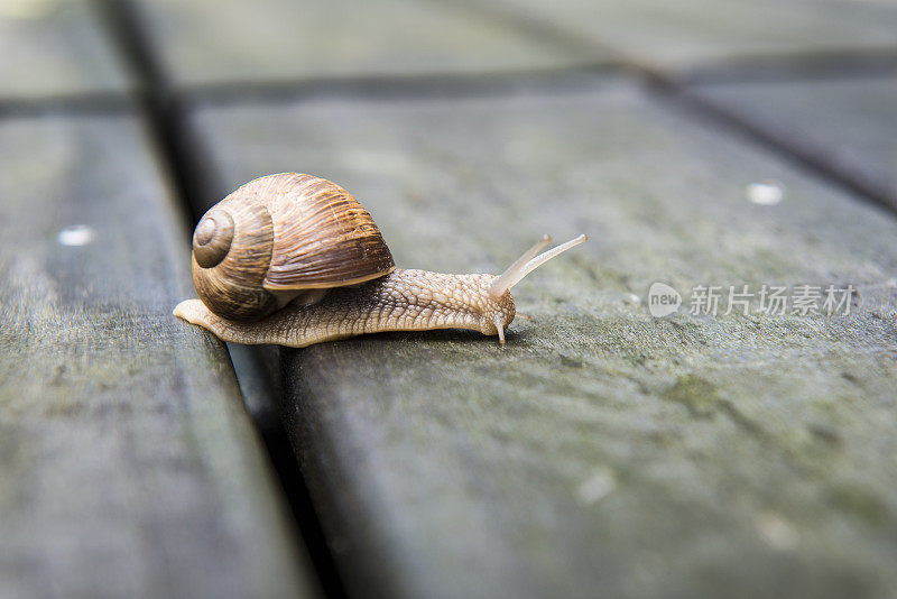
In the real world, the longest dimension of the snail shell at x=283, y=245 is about 0.036 m.
